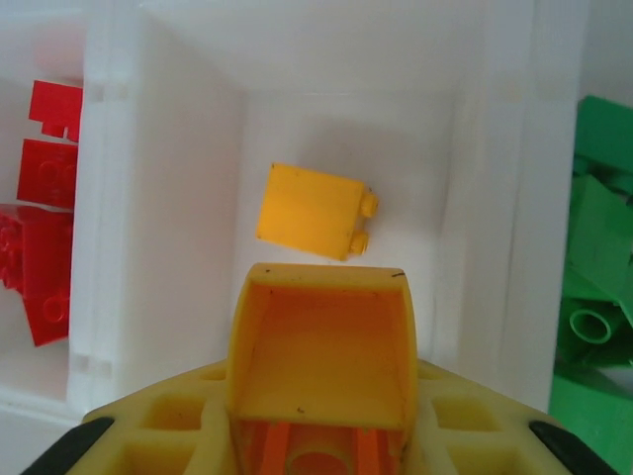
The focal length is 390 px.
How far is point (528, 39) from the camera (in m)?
0.093
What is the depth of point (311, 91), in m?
0.179
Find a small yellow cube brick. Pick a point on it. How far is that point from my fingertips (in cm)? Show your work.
Where the fingertips would meet: at (320, 376), depth ~ 9.4 cm
Small yellow cube brick: at (315, 212), depth ~ 15.1 cm
Forward = object depth - fingertip depth = 15.1 - 9.4 = 5.7 cm
Right of the fingertips ~ -0.1 cm
Down from the fingertips ~ -4.3 cm
Distance = sqrt(forward**2 + right**2 + down**2) = sqrt(5.7**2 + (-0.1)**2 + (-4.3)**2) = 7.1 cm
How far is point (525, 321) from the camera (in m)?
0.094
